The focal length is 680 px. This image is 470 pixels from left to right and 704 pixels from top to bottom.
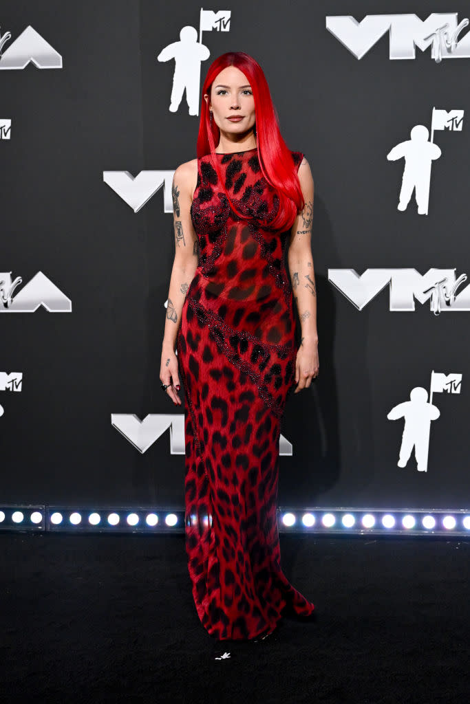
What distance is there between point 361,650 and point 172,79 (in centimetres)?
246

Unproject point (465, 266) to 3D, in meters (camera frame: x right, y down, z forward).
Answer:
(1.04, -0.39, 3.07)

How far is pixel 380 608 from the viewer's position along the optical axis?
2.52 metres

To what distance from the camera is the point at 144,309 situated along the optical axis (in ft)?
10.5

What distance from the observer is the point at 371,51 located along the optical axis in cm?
298

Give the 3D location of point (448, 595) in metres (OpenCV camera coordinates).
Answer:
(0.82, 0.94, 2.62)

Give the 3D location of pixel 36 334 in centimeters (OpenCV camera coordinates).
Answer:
(-96, -8, 327)

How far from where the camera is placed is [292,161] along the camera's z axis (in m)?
2.29

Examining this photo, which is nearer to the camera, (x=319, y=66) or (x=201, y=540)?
(x=201, y=540)

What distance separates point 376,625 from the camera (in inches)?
94.2

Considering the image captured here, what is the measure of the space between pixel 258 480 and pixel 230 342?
1.58 feet

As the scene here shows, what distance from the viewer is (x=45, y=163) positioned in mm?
3156

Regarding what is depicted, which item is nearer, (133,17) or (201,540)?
(201,540)

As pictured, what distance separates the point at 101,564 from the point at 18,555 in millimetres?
412

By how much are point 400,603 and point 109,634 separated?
1083mm

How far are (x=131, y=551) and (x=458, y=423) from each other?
64.0 inches

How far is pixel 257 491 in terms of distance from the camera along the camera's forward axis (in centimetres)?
231

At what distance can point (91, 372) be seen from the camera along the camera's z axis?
3.27m

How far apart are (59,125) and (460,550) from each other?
267 centimetres

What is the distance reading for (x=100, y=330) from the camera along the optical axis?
3242 millimetres
